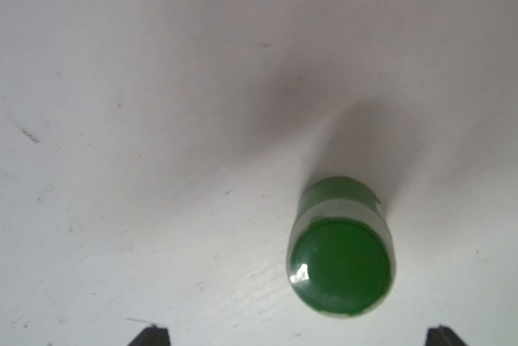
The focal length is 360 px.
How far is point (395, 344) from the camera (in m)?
0.149
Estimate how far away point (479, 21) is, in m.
0.117
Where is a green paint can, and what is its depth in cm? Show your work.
Location: (340, 265)
Edges: (290, 238), (393, 255)
Apparent size = sqrt((393 - 290)^2 + (255 - 238)^2) = 104 px
Actual size ≈ 3.0 cm
Depth = focal length * actual size / apparent size = 360 * 3.0 / 104 = 10.4 cm
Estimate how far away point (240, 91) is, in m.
0.133
